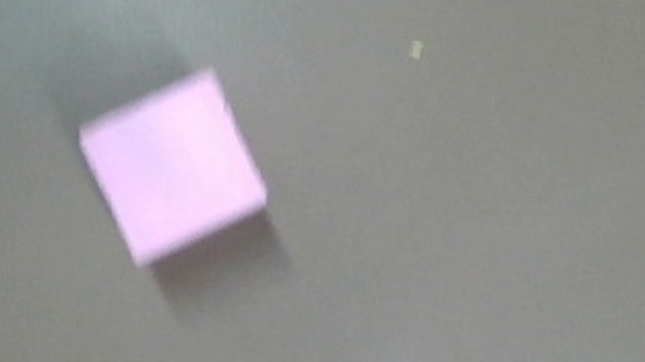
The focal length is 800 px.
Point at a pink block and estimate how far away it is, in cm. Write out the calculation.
Position in the image: (168, 158)
Edges: (143, 100), (207, 235)
Size in pixels = √((207 - 143)² + (235 - 100)²) = 149 px
True size ≈ 6.3 cm
Distance = focal length · true size / size in pixels = 800 · 6.3 / 149 = 33.8 cm
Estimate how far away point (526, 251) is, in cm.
42.1
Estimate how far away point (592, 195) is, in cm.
42.5
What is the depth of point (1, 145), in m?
0.390
